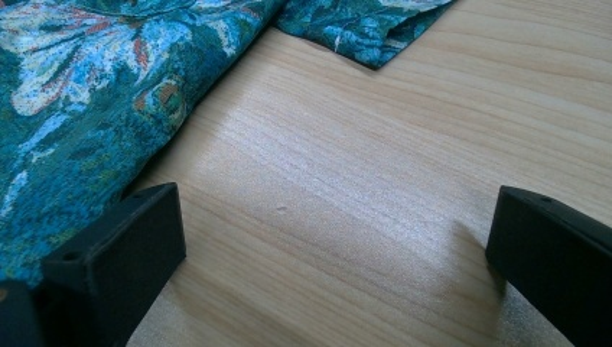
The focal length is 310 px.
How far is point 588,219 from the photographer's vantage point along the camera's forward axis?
0.064 metres

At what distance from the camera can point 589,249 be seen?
0.188ft

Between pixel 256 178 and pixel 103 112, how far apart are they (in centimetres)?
5.9

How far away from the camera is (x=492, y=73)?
13.0cm

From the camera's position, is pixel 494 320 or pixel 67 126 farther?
pixel 67 126

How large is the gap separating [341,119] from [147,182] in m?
0.073

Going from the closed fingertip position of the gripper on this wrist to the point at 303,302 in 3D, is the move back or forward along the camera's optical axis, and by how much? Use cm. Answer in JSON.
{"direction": "back", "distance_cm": 2.2}

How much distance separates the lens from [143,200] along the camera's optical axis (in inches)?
2.76

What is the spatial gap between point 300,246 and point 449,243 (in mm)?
47

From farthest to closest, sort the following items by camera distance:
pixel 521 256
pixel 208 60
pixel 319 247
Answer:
1. pixel 208 60
2. pixel 319 247
3. pixel 521 256

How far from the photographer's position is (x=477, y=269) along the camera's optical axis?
9.4cm

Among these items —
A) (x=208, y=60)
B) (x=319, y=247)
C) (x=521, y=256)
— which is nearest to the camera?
(x=521, y=256)

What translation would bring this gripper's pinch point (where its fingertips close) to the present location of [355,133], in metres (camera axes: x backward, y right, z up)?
(-0.005, 0.010, 0.021)

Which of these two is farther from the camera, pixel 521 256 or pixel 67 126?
pixel 67 126

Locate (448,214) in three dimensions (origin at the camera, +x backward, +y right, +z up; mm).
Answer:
(-102, 47, -14)

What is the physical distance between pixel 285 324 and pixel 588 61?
0.529 feet

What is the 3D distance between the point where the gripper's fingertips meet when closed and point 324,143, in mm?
18

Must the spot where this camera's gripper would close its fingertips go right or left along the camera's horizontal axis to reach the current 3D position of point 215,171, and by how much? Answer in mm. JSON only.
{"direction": "left", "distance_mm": 40}

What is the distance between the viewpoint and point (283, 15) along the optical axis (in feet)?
0.471

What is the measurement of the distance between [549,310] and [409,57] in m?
0.104

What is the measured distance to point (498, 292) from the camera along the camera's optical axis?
0.299ft

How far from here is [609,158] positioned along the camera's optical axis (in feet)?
0.365

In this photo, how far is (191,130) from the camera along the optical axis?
0.388 ft

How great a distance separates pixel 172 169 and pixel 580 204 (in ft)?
0.457

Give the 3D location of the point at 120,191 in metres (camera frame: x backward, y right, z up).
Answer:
(-0.100, -0.059, -0.006)

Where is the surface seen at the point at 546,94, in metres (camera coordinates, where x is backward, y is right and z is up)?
(-0.125, 0.097, 0.032)
